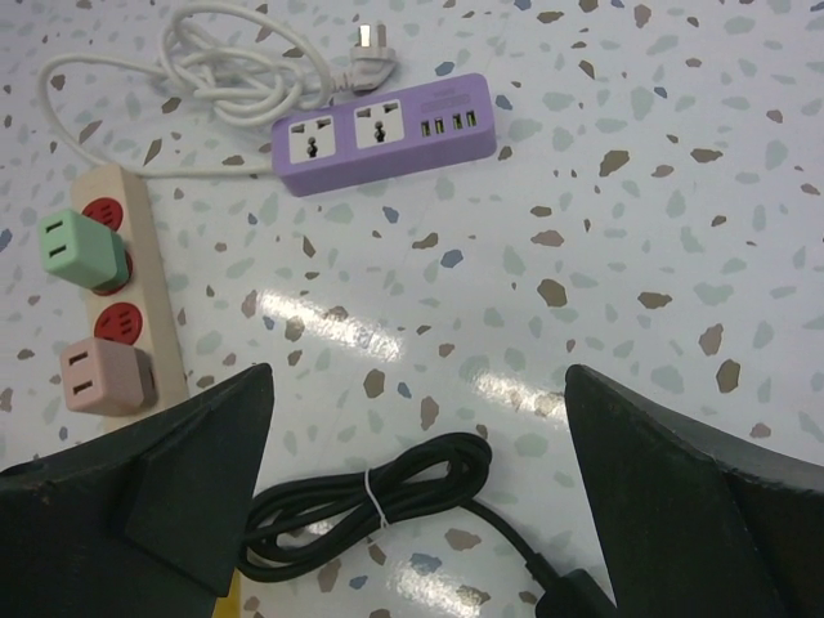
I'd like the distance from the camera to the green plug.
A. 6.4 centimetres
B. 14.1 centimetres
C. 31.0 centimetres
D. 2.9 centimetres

C

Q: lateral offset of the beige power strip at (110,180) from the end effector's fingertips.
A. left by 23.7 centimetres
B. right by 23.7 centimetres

A

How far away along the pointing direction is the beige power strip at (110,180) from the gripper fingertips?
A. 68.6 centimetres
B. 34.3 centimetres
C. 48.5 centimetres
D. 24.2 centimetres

D

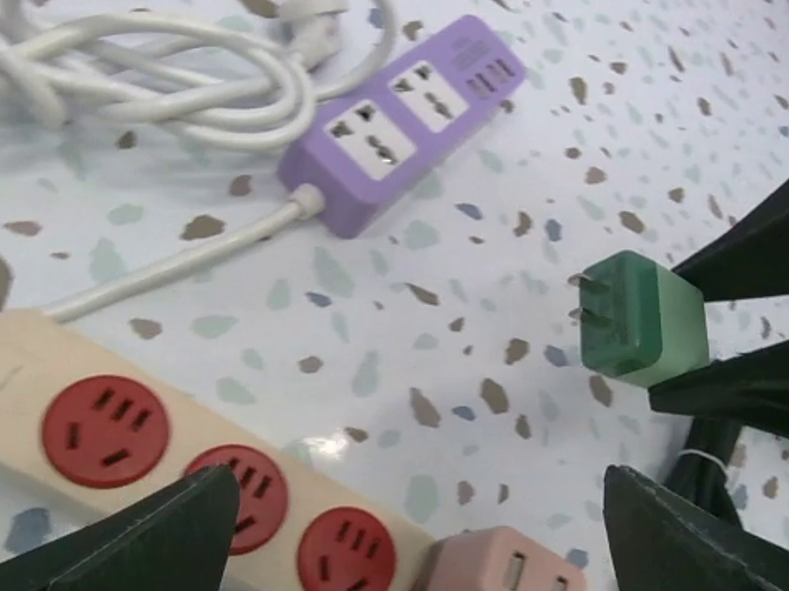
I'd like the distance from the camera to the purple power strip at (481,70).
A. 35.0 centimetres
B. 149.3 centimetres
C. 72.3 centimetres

A

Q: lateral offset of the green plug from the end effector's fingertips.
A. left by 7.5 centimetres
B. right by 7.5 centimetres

B

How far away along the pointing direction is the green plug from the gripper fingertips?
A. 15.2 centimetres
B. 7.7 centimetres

B

